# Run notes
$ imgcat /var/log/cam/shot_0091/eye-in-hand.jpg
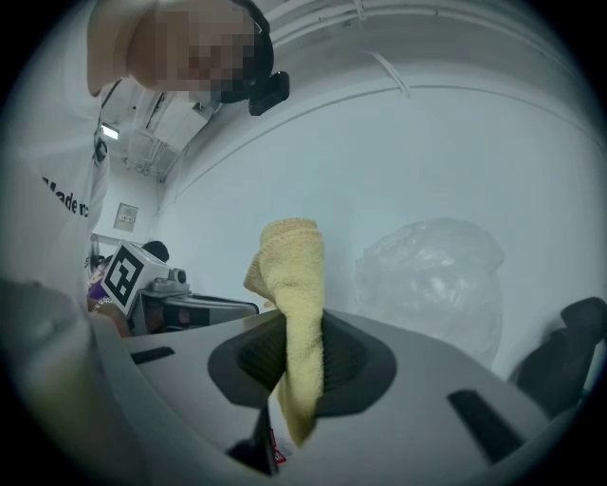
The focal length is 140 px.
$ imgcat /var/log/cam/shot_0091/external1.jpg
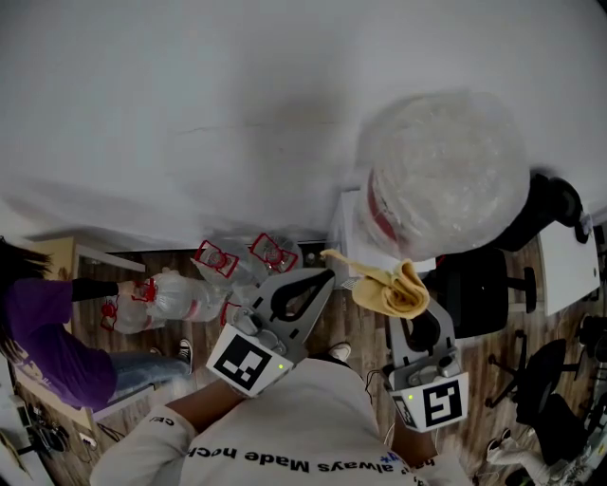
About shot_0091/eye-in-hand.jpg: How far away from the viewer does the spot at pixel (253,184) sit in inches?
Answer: Around 27.9 in.
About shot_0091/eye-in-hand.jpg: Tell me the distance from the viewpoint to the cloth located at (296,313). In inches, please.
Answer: Estimated at 3.8 in.
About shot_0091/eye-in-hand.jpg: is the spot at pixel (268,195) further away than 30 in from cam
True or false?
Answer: false
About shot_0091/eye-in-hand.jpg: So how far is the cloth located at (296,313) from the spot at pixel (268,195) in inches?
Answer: Straight line: 24.8 in.
